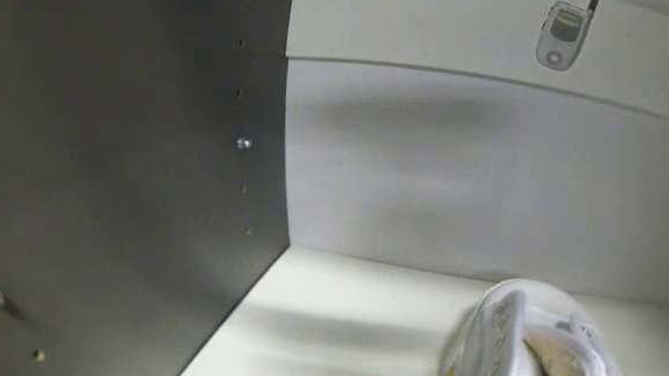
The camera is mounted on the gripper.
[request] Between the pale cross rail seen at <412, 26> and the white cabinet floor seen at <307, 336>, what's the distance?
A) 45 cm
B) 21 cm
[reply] B) 21 cm
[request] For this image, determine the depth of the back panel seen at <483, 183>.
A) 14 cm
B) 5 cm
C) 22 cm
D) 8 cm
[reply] C) 22 cm
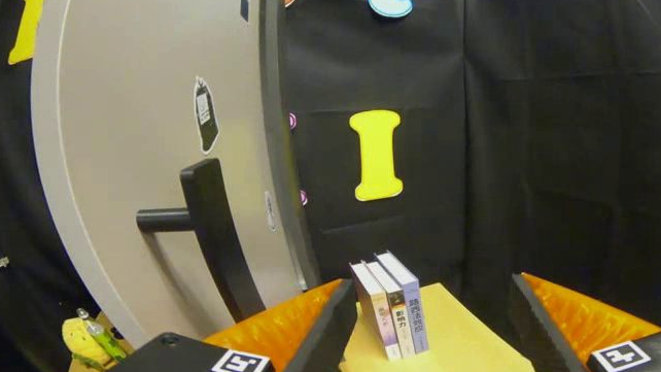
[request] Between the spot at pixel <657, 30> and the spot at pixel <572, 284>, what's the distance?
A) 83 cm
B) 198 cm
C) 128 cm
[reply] A) 83 cm
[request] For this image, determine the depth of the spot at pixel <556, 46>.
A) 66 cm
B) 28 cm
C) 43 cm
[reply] A) 66 cm
